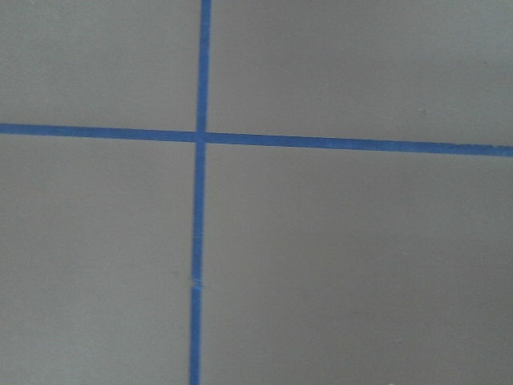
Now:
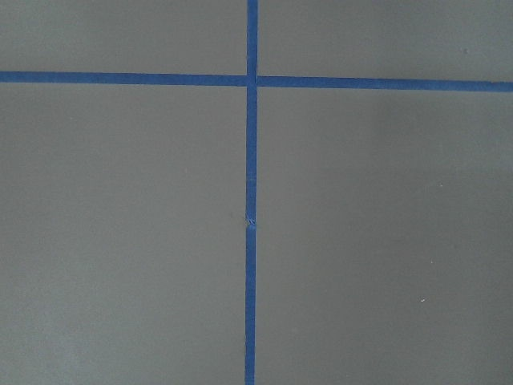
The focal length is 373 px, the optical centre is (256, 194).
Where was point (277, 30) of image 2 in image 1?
[228, 89]
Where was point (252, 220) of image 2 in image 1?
[198, 280]
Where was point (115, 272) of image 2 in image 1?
[53, 326]
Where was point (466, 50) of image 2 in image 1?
[426, 111]
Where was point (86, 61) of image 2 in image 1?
[44, 115]
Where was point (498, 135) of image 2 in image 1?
[466, 200]
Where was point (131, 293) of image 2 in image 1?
[67, 350]
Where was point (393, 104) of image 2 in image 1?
[347, 164]
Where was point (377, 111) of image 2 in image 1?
[330, 171]
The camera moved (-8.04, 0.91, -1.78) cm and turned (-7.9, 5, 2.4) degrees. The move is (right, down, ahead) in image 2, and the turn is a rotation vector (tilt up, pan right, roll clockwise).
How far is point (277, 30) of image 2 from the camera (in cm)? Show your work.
Same point in image 1: (228, 89)
Lens distortion: small
With the camera's turn undone = (228, 89) rotated by (7.9, -5, -2.4) degrees = (187, 31)
Parallax in x = 187 - 277 = -90 px
Pixels from centre = 187 - 256 = -69 px
Depth = (focal length * move right - pixels from centre * move ahead) / parallax = (373 * (-8.04) - (-69) * (-1.78)) / (-90) = (-2998.92 - 122.82) / (-90) = -3121.74 / (-90) = 34.7 cm
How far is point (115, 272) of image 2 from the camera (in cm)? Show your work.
Same point in image 1: (53, 326)
Lens distortion: small
With the camera's turn undone = (53, 326) rotated by (7.9, -5, -2.4) degrees = (23, 285)
Parallax in x = 23 - 115 = -92 px
Pixels from centre = 23 - 256 = -233 px
Depth = (focal length * move right - pixels from centre * move ahead) / parallax = (373 * (-8.04) - (-233) * (-1.78)) / (-92) = (-2998.92 - 414.74) / (-92) = -3413.66 / (-92) = 37.1 cm
